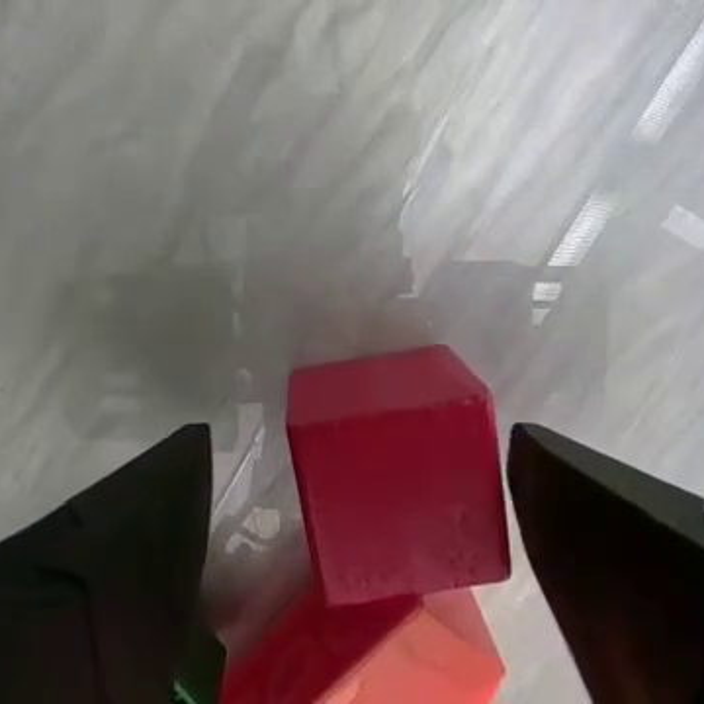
the small red square block at (396, 497) offset from gripper (L/R) - Right by 4 millimetres.
